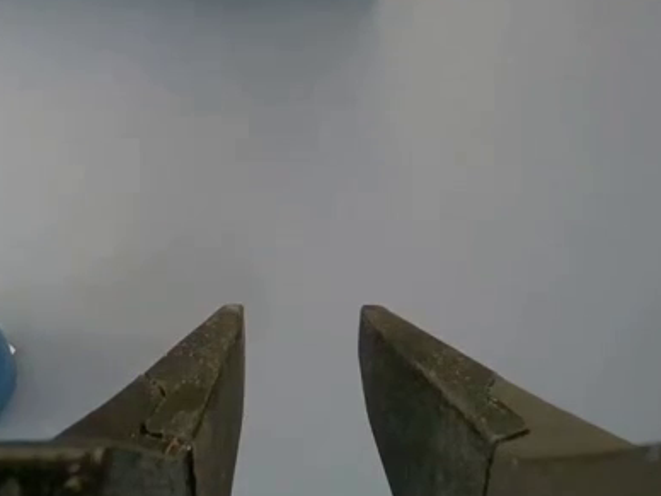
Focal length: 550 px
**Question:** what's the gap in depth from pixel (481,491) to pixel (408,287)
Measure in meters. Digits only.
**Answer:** 0.289

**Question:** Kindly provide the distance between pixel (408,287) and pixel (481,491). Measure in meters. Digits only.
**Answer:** 0.291

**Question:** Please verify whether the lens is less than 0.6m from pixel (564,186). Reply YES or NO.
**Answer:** YES.

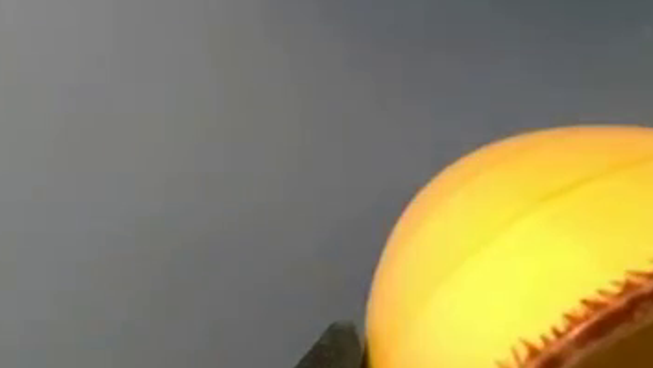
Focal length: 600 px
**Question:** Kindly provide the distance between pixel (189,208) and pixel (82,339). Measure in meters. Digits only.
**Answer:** 0.056

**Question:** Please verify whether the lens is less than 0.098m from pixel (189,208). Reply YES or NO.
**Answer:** NO.

